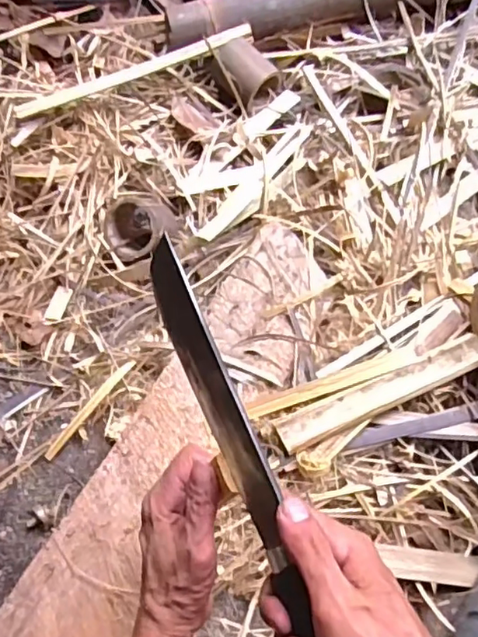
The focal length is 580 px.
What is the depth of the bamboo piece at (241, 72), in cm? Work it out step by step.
Endpoints: (218, 47), (263, 90)
Actual span ≈ 8.8 cm
Span in the image = √((263 - 218)² + (90 - 47)²) = 62 px
Depth = focal length · actual span / span in the image = 580 · 8.8 / 62 = 82.3 cm
